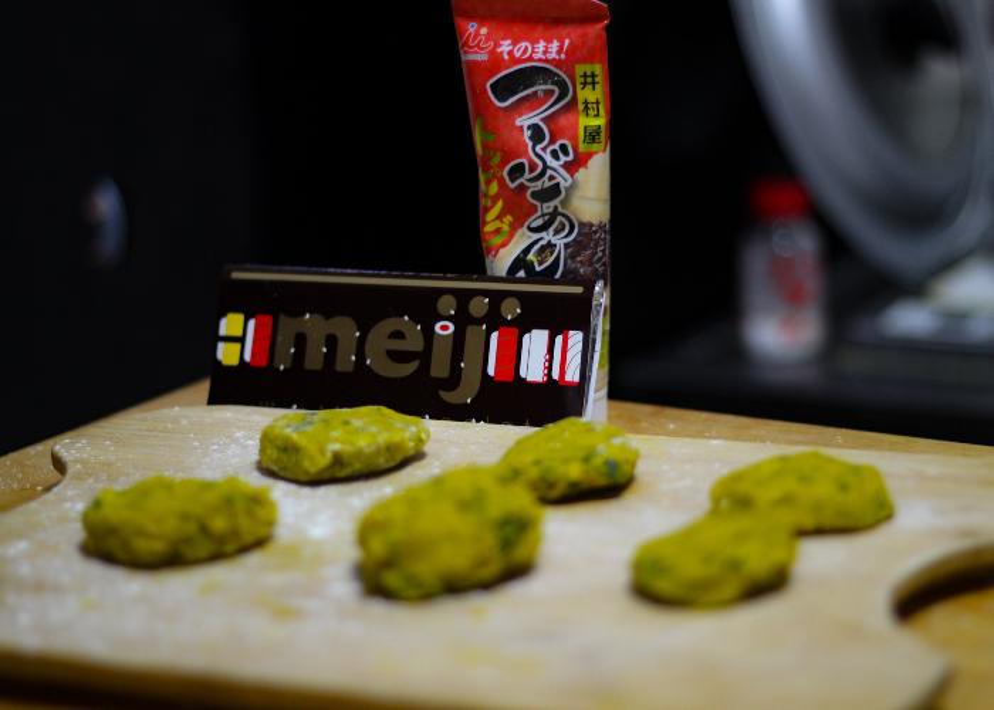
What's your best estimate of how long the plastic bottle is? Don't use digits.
twelve centimetres
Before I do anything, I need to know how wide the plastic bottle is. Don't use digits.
five centimetres
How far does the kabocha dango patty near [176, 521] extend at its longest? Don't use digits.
seven centimetres
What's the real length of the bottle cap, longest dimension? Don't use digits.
four centimetres
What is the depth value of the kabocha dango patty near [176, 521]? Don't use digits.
sixty-five centimetres
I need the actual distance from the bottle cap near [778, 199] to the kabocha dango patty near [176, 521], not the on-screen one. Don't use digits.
sixty-two centimetres
